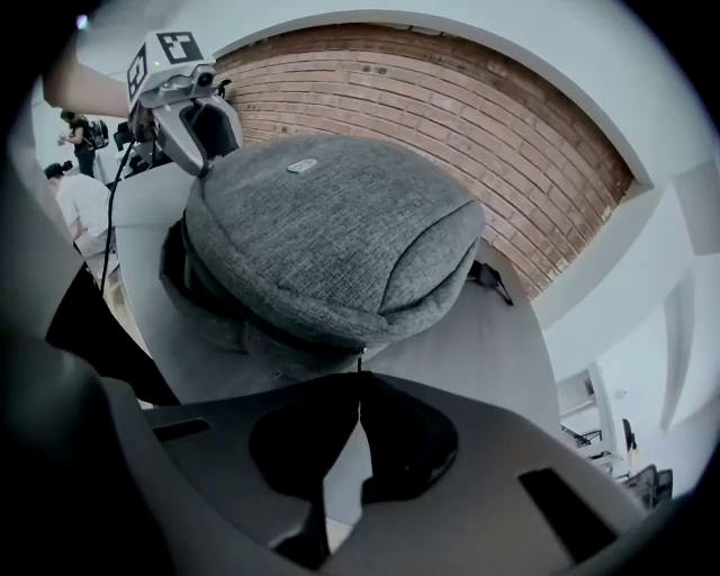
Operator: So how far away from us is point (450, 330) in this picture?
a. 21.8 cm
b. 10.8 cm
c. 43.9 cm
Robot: a. 21.8 cm
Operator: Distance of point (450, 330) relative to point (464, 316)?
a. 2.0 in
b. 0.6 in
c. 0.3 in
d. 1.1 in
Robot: a. 2.0 in
